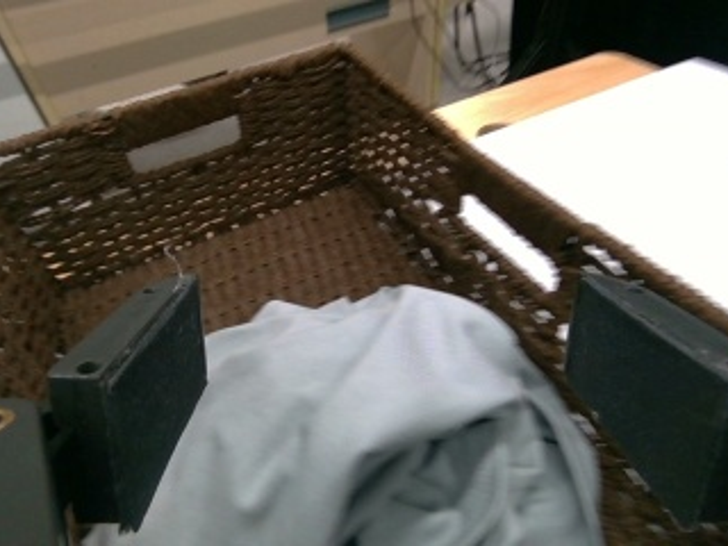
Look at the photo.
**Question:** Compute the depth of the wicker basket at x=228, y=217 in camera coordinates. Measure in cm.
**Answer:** Around 38.8 cm.

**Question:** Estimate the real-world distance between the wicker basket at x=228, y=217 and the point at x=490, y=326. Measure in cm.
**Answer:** About 25.0 cm, straight-line.

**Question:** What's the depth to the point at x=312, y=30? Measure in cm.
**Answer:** About 137.2 cm.

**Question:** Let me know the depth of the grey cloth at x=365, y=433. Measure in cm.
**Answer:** 16.8 cm, roughly.

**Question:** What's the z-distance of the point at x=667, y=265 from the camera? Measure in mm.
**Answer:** It's about 353 mm away.

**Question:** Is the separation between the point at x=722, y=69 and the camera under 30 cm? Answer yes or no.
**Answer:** no

